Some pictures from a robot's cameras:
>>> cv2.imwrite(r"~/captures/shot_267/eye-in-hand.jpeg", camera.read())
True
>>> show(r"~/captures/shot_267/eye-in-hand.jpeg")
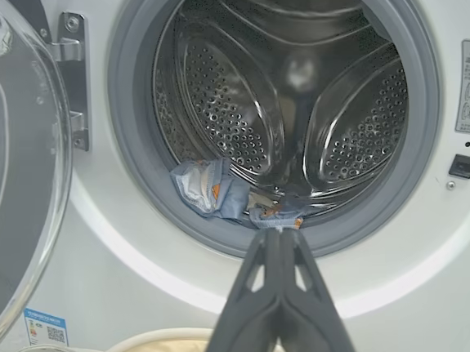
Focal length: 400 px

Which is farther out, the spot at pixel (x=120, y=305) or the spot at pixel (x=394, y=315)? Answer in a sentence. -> Depth comparison of the spot at pixel (x=120, y=305) and the spot at pixel (x=394, y=315): the farther is the spot at pixel (x=120, y=305).
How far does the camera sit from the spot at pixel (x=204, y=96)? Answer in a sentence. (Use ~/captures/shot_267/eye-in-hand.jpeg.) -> The camera's distance to the spot at pixel (x=204, y=96) comes out to 78.7 cm.
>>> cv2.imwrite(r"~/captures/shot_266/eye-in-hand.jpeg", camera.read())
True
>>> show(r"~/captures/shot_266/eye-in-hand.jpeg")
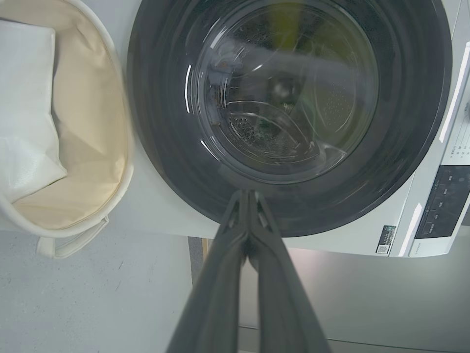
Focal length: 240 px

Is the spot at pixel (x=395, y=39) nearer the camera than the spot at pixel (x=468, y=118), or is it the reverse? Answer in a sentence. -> Looking at the spot at pixel (x=395, y=39) and the spot at pixel (x=468, y=118), what sits nearer the lens is the spot at pixel (x=395, y=39).
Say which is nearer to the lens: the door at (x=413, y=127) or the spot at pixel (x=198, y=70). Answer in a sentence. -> Of the door at (x=413, y=127) and the spot at pixel (x=198, y=70), the lower depth value goes to the door at (x=413, y=127).
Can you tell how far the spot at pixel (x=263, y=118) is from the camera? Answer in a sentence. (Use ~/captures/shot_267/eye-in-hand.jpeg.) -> The range from the camera to the spot at pixel (x=263, y=118) is 78.1 cm.
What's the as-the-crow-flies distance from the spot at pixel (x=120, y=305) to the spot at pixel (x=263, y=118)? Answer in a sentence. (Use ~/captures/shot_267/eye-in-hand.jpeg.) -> A string stretched from the spot at pixel (x=120, y=305) to the spot at pixel (x=263, y=118) would measure 42.3 cm.
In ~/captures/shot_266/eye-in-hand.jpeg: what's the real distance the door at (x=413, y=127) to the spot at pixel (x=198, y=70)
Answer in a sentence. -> The distance of the door at (x=413, y=127) from the spot at pixel (x=198, y=70) is about 33.6 cm.
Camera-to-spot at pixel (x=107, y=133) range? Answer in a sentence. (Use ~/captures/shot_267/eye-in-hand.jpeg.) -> The distance from the camera to the spot at pixel (x=107, y=133) is 45.8 cm.
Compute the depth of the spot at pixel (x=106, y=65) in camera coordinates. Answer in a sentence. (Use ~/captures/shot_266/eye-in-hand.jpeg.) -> The spot at pixel (x=106, y=65) has a depth from the camera of 36.1 cm.
